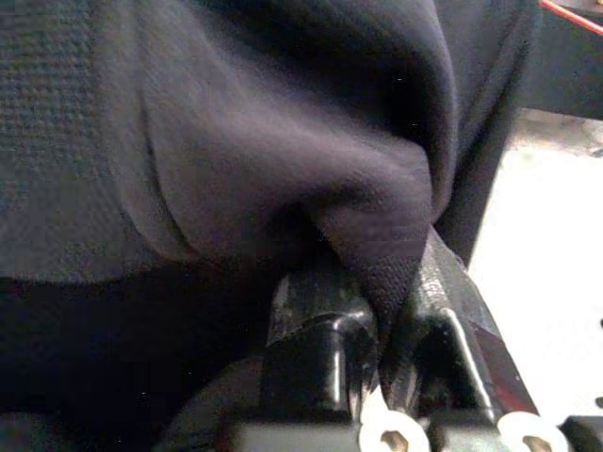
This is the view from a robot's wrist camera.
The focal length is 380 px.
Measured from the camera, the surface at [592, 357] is 89.7 cm away.
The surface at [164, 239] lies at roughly 6.4 cm from the camera.
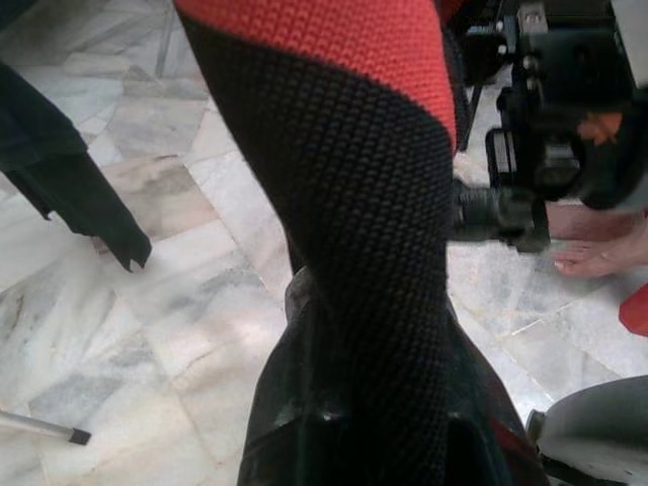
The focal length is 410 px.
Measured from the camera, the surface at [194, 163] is 117.6 cm away.
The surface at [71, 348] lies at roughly 91.5 cm from the camera.
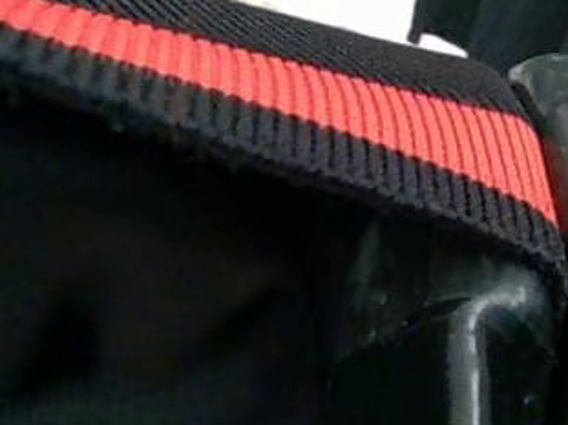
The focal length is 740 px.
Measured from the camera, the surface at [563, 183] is 6.2 cm away.
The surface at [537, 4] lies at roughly 71.5 cm from the camera.
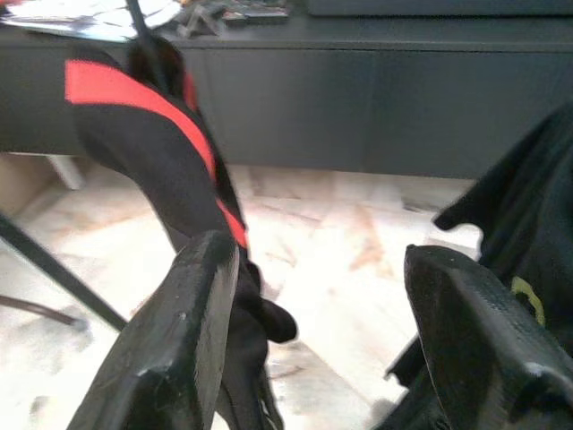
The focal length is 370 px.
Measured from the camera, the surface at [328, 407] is 75.5 cm away.
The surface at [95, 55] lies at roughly 13.8 cm from the camera.
